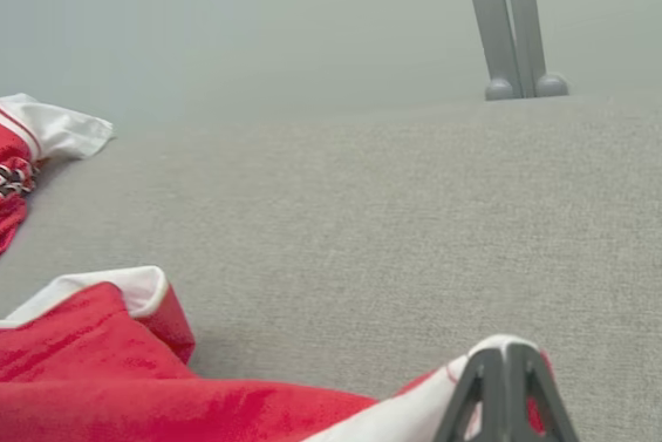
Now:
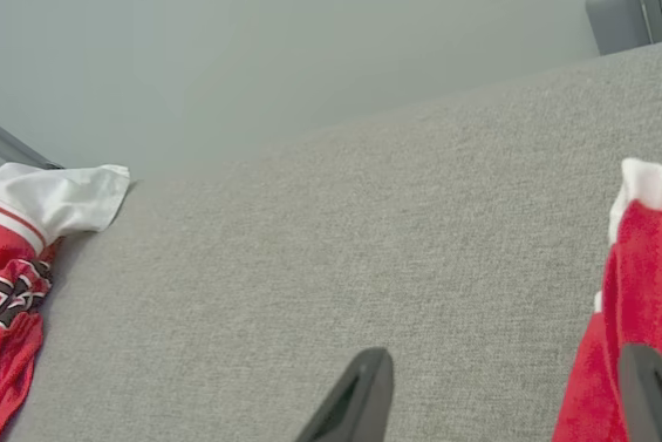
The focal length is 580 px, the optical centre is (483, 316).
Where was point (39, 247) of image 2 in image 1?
[35, 156]
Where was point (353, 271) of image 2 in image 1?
[290, 179]
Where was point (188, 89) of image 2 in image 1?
[159, 94]
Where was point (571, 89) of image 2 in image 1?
[446, 107]
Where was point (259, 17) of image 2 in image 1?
[239, 49]
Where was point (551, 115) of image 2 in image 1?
[431, 117]
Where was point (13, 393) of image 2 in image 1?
out of view
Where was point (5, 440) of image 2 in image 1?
out of view
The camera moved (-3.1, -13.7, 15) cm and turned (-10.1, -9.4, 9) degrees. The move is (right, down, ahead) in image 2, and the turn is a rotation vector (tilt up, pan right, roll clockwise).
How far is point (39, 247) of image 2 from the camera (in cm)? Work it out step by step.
Match in image 1: (35, 156)
Lens distortion: too large to triangulate
Depth ~ 41.9 cm
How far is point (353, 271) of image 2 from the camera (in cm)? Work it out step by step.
Match in image 1: (290, 179)
Lens distortion: small
Without the rotation = (290, 179) rotated by (10.1, 9.4, -9) degrees = (357, 100)
Parallax in y = 100 - 271 = -171 px
Pixels from centre = 100 - 316 = -216 px
Depth = (focal length * move down - pixels from centre * move ahead) / parallax = (580 * (-13.7) - (-216) * 15) / (-171) = (-7946 - (-3240)) / (-171) = -4706 / (-171) = 27.5 cm
